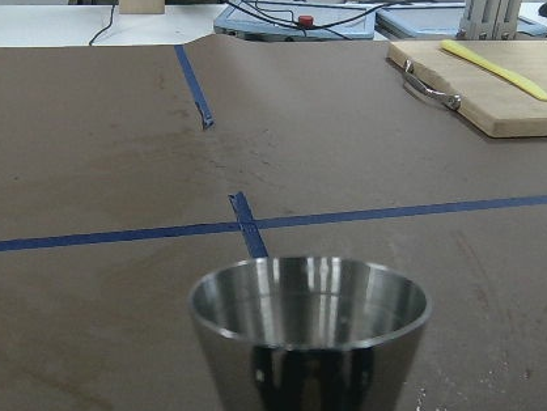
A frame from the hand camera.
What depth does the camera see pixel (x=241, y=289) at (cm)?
23.2
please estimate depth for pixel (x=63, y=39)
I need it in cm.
106.7
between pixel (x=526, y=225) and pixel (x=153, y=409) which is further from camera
pixel (x=526, y=225)
